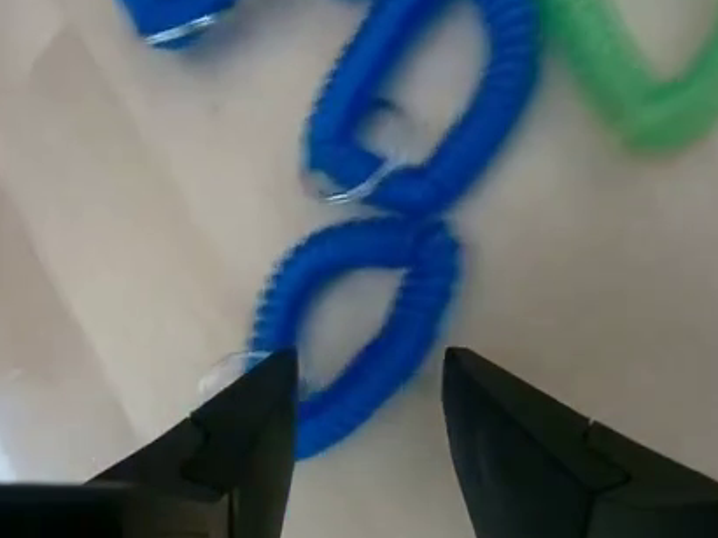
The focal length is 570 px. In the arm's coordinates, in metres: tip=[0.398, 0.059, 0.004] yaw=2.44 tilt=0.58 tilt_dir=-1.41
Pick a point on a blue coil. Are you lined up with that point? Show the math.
Blue coil: pixel (316, 412)
Spot straight below the gripper: (382, 370)
Offset right in the image ≈ -0.014 m
Offset up in the image ≈ -0.009 m
Image right, in the arm's axes = (cos(yaw), sin(yaw)) = (cos(2.44), sin(2.44)) = (-0.764, 0.645)
Image up, in the arm's axes = (-sin(yaw), cos(yaw)) = (-0.645, -0.764)
Move = offset right × image right + offset up × image up = -0.014 × (-0.764, 0.645) + (-0.009) × (-0.645, -0.764) = (0.017, -0.002) m
Target = tip + move = (0.398, 0.059) + (0.017, -0.002) = (0.415, 0.057) m
Length of the move = √(0.017² + (-0.002)²) = 0.017 m
Lined up (within 0.02 m)? 0.017 < 0.02, so yes
